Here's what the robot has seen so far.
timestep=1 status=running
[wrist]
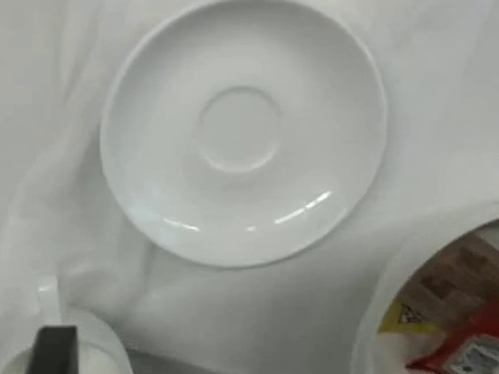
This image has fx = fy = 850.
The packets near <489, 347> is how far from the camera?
Close to 40.9 centimeters.
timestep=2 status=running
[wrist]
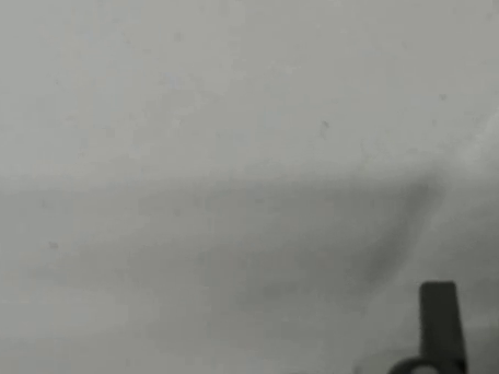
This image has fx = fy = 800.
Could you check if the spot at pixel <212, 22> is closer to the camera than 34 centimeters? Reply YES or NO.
YES
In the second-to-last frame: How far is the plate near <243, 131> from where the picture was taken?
36.3 centimeters, roughly.
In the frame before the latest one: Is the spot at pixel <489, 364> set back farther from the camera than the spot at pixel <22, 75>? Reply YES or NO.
YES
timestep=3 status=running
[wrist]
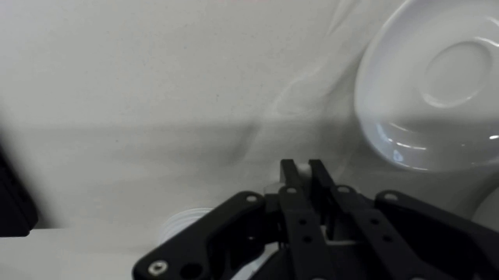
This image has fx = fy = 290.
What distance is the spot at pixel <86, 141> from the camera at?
Roughly 19.9 centimeters from the viewpoint.
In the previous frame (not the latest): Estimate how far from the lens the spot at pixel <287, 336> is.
Roughly 21.9 centimeters.
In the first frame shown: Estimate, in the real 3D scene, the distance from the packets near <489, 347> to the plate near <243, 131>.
That's roughly 15.8 centimeters.
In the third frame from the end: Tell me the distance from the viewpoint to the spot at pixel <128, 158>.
About 35.4 centimeters.
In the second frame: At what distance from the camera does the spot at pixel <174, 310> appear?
Roughly 22.2 centimeters from the viewpoint.
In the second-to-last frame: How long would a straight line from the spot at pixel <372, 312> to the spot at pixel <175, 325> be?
Close to 5.4 centimeters.
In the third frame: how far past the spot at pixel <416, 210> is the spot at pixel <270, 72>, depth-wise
About 5.9 centimeters further away.
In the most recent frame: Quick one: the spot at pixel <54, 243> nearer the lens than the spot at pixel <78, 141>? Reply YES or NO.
NO
